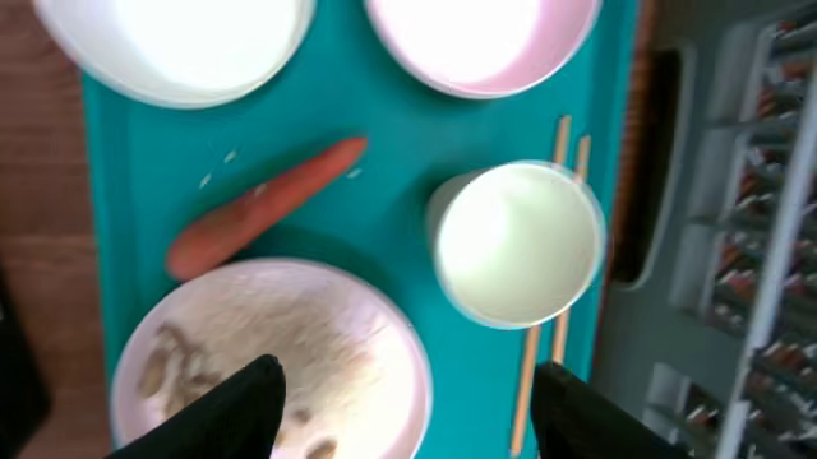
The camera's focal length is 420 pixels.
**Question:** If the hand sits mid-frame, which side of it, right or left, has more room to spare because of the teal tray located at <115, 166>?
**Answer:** Right.

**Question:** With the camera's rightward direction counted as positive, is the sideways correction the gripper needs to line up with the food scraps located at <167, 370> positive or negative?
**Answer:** Negative.

